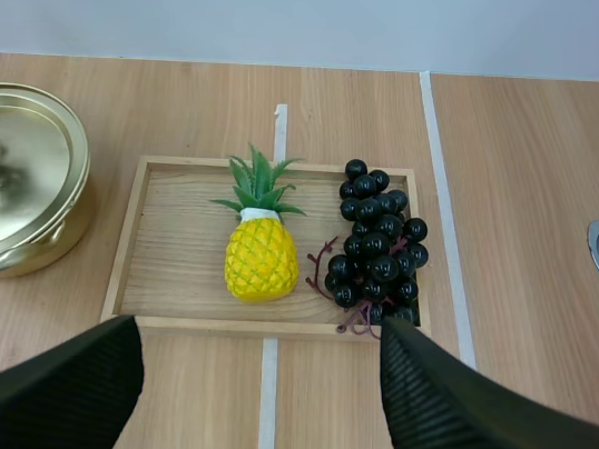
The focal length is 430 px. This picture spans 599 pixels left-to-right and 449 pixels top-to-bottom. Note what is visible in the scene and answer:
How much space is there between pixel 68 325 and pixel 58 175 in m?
0.125

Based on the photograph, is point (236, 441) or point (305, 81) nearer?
point (236, 441)

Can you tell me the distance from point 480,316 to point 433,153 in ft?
0.568

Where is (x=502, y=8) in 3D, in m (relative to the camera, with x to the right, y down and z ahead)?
(0.205, -0.219, 0.423)

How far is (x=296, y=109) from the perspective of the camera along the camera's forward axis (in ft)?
1.539

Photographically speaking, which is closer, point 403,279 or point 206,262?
point 403,279

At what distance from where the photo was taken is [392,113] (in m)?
0.472

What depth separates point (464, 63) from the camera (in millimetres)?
489

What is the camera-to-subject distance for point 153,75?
1.589ft

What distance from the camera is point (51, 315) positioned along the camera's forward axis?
0.364m

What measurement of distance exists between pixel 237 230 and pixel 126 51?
288mm

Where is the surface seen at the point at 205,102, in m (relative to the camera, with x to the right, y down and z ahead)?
(-0.102, -0.133, 0.469)

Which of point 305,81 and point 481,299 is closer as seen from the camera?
point 481,299

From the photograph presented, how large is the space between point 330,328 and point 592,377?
0.228 metres

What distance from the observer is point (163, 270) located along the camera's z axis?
37.6cm

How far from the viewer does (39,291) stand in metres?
0.373

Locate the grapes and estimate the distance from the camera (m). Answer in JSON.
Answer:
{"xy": [375, 243], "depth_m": 0.329}

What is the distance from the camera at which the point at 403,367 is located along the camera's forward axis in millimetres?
96
